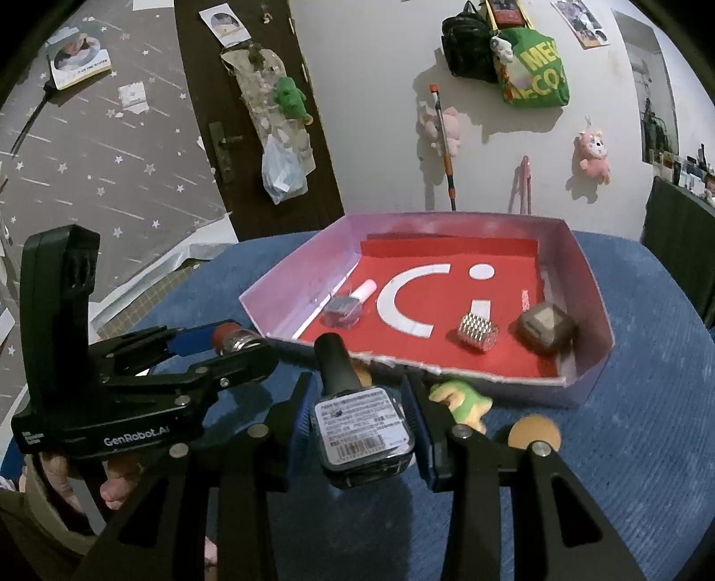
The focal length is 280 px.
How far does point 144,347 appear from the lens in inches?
5.62

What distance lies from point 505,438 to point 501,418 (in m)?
0.017

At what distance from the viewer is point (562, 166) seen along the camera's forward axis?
897mm

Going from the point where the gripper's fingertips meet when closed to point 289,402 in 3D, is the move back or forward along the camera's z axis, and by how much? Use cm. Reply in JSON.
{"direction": "back", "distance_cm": 3.4}

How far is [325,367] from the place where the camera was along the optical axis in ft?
0.408

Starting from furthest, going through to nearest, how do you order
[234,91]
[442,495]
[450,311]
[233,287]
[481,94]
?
1. [481,94]
2. [234,91]
3. [233,287]
4. [450,311]
5. [442,495]

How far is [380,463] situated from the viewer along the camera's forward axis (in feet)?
0.271

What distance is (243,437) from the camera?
0.241 ft

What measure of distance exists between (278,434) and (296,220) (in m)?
1.297

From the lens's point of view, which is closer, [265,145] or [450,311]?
[450,311]

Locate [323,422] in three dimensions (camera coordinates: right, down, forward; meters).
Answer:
(-0.013, 0.040, 0.093)

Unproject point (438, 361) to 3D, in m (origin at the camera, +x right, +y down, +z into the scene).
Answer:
(0.069, 0.044, 0.227)

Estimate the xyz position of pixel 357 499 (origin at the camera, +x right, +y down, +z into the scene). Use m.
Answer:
(-0.001, 0.124, 0.149)

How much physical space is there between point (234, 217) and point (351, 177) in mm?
810

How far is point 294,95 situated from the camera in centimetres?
92.8

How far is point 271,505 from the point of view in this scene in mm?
152

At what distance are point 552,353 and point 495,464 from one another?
186 mm

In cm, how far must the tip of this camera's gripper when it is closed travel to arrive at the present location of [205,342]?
12.5

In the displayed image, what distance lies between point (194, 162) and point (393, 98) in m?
0.988

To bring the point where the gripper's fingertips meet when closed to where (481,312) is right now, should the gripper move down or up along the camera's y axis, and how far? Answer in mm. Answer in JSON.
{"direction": "up", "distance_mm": 35}

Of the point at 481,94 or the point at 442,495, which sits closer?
the point at 442,495

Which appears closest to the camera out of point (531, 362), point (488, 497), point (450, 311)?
point (488, 497)

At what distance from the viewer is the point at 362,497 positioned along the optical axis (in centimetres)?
15.0

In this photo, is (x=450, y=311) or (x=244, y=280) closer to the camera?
(x=450, y=311)

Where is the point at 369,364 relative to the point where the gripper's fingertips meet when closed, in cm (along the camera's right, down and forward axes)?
(0.7, 0.4, 7.5)

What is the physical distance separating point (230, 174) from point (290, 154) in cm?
26.9

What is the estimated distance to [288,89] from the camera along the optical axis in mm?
899
